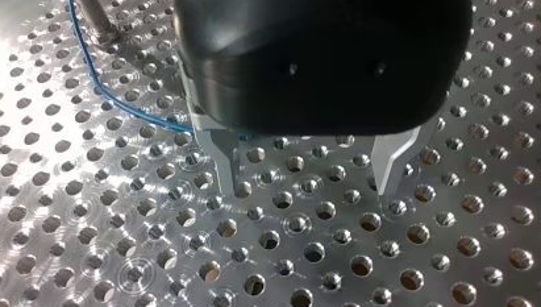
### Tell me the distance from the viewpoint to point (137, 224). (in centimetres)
18.5 centimetres

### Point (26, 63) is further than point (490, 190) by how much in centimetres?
7.3 centimetres

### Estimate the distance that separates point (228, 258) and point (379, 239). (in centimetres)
6.5 centimetres

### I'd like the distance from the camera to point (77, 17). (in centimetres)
26.7 centimetres

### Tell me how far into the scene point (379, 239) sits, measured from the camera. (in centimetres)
16.9 centimetres

